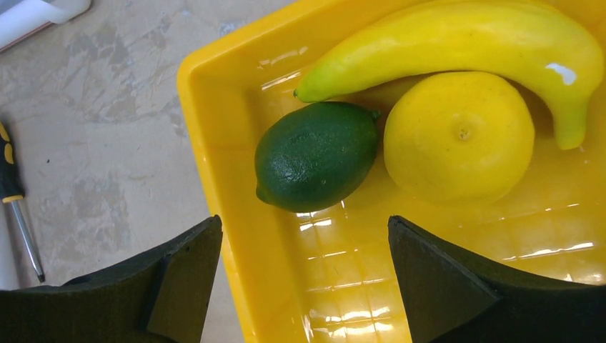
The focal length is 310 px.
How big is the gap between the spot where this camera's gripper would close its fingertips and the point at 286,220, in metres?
0.103

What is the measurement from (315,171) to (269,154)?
0.103ft

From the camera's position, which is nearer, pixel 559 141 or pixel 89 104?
pixel 559 141

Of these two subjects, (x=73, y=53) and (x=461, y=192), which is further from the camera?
(x=73, y=53)

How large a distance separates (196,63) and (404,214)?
6.75 inches

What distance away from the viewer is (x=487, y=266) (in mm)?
86

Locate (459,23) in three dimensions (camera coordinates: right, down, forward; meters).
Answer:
(0.069, -0.070, 0.142)

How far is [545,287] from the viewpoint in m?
0.062

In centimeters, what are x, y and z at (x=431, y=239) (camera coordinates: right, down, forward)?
(4.4, 2.3, 11.1)

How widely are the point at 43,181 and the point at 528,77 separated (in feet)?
1.484

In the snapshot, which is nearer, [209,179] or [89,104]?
[209,179]

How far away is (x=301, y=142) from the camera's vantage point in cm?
18.1

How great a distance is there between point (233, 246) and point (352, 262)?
0.300ft

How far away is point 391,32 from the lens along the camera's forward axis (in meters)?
0.155

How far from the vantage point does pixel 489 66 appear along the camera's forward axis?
147mm

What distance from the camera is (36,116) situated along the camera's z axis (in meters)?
0.344

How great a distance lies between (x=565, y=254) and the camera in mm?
188

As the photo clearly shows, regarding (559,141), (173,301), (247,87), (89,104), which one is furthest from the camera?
(89,104)

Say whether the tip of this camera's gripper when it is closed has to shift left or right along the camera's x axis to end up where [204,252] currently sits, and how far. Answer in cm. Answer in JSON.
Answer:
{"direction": "left", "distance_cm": 4.0}

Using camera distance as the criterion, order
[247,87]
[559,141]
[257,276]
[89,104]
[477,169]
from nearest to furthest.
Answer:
[477,169] → [559,141] → [257,276] → [247,87] → [89,104]

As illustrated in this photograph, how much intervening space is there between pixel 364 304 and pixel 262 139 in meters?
0.144

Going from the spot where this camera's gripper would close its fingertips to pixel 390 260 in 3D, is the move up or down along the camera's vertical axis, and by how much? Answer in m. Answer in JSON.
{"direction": "down", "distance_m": 0.035}

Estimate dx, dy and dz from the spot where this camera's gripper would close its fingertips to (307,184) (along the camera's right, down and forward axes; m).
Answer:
(0.001, -0.021, 0.031)

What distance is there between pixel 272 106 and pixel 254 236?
0.102 meters

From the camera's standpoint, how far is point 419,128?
0.152 m

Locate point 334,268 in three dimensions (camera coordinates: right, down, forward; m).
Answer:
(0.020, 0.071, 0.239)

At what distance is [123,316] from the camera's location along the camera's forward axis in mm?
71
